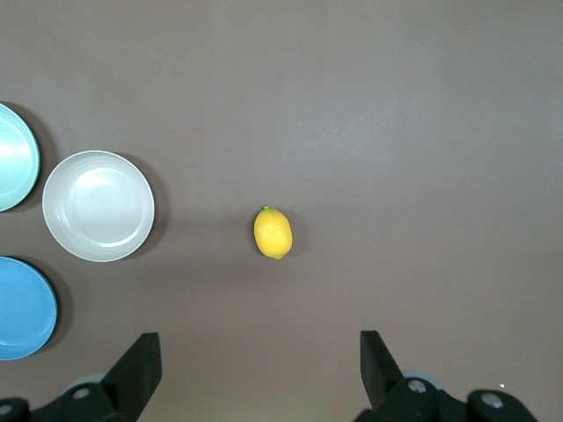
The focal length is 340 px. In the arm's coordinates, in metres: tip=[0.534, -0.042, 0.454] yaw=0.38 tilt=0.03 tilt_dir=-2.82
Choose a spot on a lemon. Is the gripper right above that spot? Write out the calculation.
Lemon: at (273, 230)
Spot straight below the gripper: (281, 220)
Gap right in the picture ≈ -0.013 m
Gap up in the picture ≈ -0.015 m
Picture right, in the arm's axes = (cos(yaw), sin(yaw)) = (cos(0.38), sin(0.38)) = (0.929, 0.371)
Picture up, in the arm's axes = (-sin(yaw), cos(yaw)) = (-0.371, 0.929)
Move = gap right × picture right + gap up × picture up = -0.013 × (0.929, 0.371) + (-0.015) × (-0.371, 0.929) = (-0.007, -0.019) m
New position = tip + move = (0.534, -0.042) + (-0.007, -0.019) = (0.527, -0.061) m
Length of the move = √((-0.007)² + (-0.019)²) = 0.02025 m
Lined up (within 0.02 m)? 0.02025 ≥ 0.02, so no
